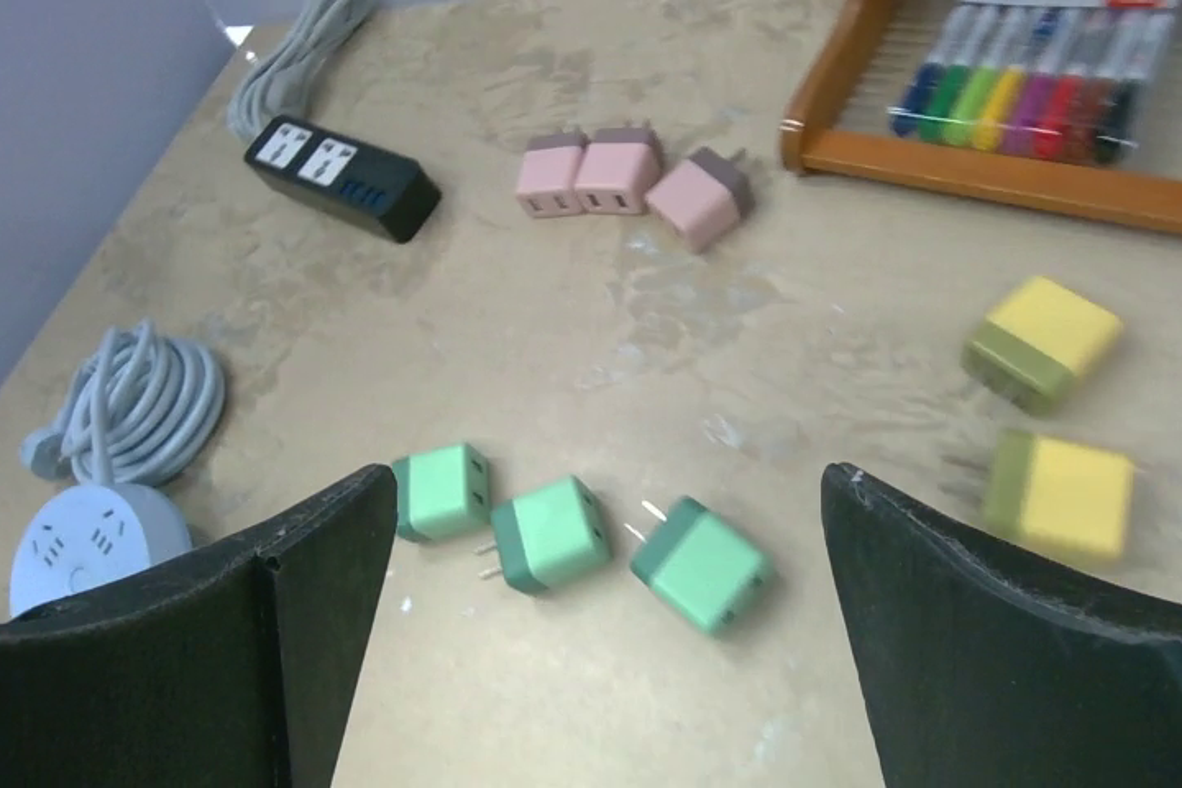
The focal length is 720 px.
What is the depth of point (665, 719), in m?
0.294
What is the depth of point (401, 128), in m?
0.550
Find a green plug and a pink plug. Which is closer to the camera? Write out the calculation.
Green plug: pixel (696, 562), depth: about 29.2 cm
Pink plug: pixel (701, 196), depth: about 37.9 cm
Comparison: 29.2 < 37.9
Closer: green plug
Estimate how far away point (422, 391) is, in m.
0.421
